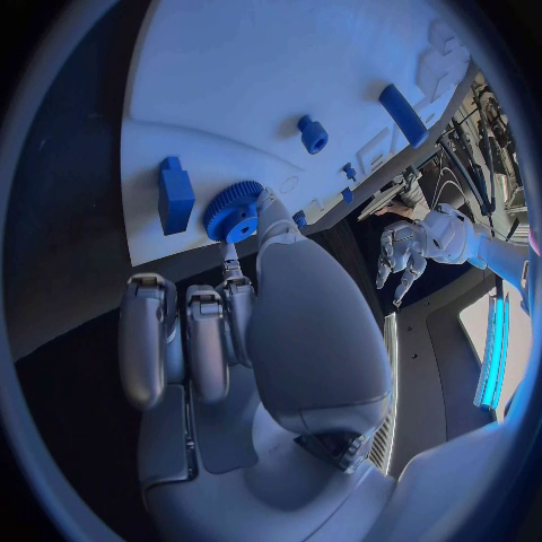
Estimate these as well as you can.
Which object has the greater depth, the spot at pixel <332, 189> or the spot at pixel <204, 146>? Use a full sentence.
=> Between the spot at pixel <332, 189> and the spot at pixel <204, 146>, the greater distance from the camera belongs to the spot at pixel <332, 189>.
Where along the depth axis is the spot at pixel <332, 181>, counting from the camera (mm)? Use a full sentence.
=> The camera is separated from the spot at pixel <332, 181> by 199 millimetres.
Work out how far the spot at pixel <227, 225> is from the camera's viewpoint. Use mm. Use a full sentence.
=> The distance from the camera to the spot at pixel <227, 225> comes out to 118 millimetres.
The spot at pixel <153, 238> — depth (mm)? Use a full sentence.
=> Measured from the camera, the spot at pixel <153, 238> is 96 millimetres away.
Could you figure out which of the spot at pixel <294, 186> and the spot at pixel <366, 241> is farther away? Use a full sentence.
=> Of the spot at pixel <294, 186> and the spot at pixel <366, 241>, the one with the larger depth is the spot at pixel <366, 241>.
